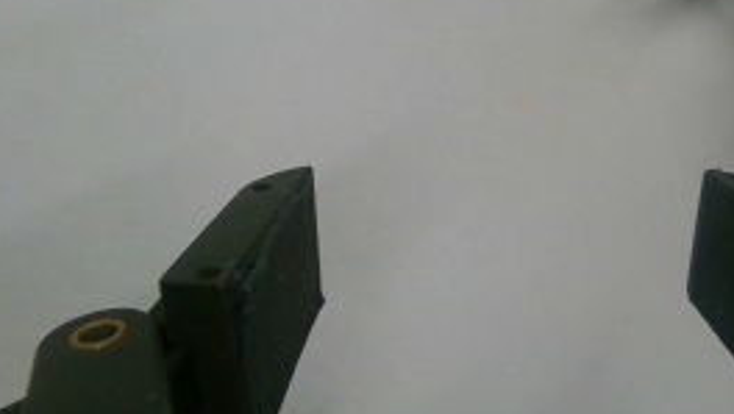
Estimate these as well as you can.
Prompt: How far does the spot at column 588, row 251 lie from the point of view of this shot? I need it in cm.
Response: 19.9

Prompt: Which has the larger depth value, the spot at column 201, row 223 or the spot at column 326, row 4?
Response: spot at column 326, row 4

Prompt: Range to the spot at column 204, row 284? I need it in cm.
Response: 7.1

Prompt: I want to know how far the spot at column 449, row 384 is from the camera. I need it in cm.
Response: 16.3

Prompt: How far into the scene is the spot at column 679, row 376, counting from the camera? I need it in cm.
Response: 18.8

